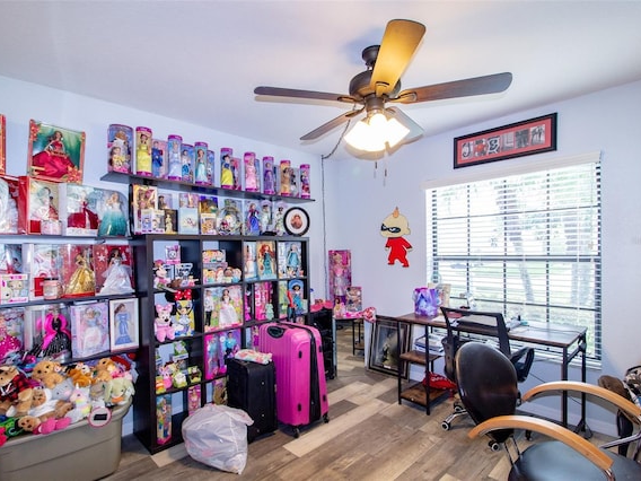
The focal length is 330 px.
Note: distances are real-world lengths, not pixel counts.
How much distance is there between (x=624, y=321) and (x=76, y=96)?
4181mm

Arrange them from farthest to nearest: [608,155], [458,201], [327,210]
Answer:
1. [327,210]
2. [458,201]
3. [608,155]

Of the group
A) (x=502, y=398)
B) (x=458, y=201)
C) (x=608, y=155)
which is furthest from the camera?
(x=458, y=201)

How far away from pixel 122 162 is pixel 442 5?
2.16 metres

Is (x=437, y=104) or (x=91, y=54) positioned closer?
(x=91, y=54)

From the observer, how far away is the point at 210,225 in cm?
279

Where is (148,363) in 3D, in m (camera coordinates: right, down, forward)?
(-1.19, 0.84, 2.26)

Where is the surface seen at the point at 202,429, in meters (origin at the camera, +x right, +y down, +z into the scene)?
(-0.75, 1.20, 2.08)

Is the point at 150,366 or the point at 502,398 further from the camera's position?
the point at 150,366

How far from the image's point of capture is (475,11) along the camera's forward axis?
159 cm

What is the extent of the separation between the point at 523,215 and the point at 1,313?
3.81 meters

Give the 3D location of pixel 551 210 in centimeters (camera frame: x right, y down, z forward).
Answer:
(188, -24, 277)

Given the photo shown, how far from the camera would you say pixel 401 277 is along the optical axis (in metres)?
3.64

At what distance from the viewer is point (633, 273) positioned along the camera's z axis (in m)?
2.37

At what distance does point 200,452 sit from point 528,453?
180cm

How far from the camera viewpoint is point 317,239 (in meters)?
4.04

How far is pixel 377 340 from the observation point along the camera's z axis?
3.70m

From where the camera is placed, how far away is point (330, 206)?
421cm

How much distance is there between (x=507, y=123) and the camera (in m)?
2.94

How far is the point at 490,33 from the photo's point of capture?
1764 mm

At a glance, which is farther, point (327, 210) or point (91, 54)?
point (327, 210)

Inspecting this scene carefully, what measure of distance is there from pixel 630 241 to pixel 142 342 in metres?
3.51

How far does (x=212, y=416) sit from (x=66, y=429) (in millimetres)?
794
